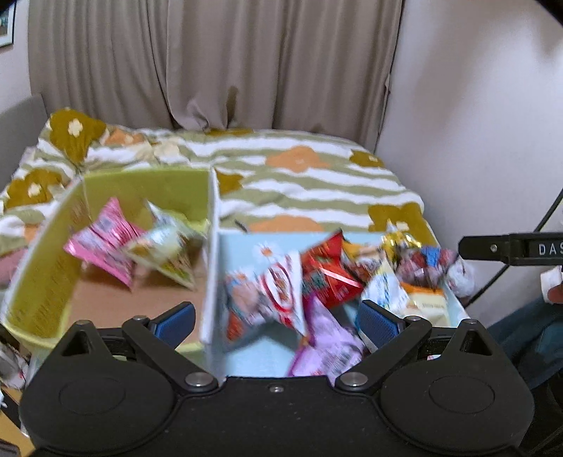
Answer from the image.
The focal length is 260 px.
**Question:** What's the distance to the pale yellow-green packet at column 165, row 250 from the camera position in centimetres? No need to be exact. Reply in plain English.
**Answer:** The depth is 33 centimetres.

**Question:** What's the extra depth of the pink packet at column 102, row 243 beyond the green box at column 53, row 260 in centimetres? No need to be exact. Reply in plain English.
**Answer:** About 6 centimetres.

**Question:** Please determine how far apart the pale blue box at column 246, row 359 and the pink packet at column 102, row 243 are. I need it in centimetres. No need to be exact. Reply in plain English.
**Answer:** Estimated: 26 centimetres.

**Question:** Please tell me the depth of the pale blue box at column 246, row 359 as seen from the camera. I need it in centimetres. No need to be exact. Reply in plain English.
**Answer:** 31 centimetres or so.

**Question:** Who's farther from the camera here, the spot at column 71, row 275 or the spot at column 234, row 32? Reply in plain English.
**Answer:** The spot at column 234, row 32.

**Question:** Give me the range from the camera to the spot at column 55, row 251. I need it in centimetres. No need to be exact. Reply in plain English.
**Answer:** 27 centimetres from the camera.

**Question:** Is the distance from the camera to the spot at column 375, row 164 greater than the distance to the spot at column 137, row 428? (yes/no)
**Answer:** Yes

